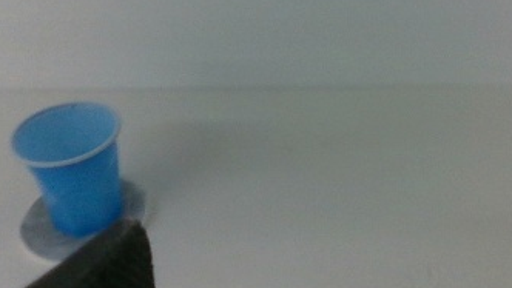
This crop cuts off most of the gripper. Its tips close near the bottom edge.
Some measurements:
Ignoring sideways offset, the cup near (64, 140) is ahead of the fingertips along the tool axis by 34.6 centimeters.
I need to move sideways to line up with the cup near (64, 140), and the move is 19.3 centimeters left.
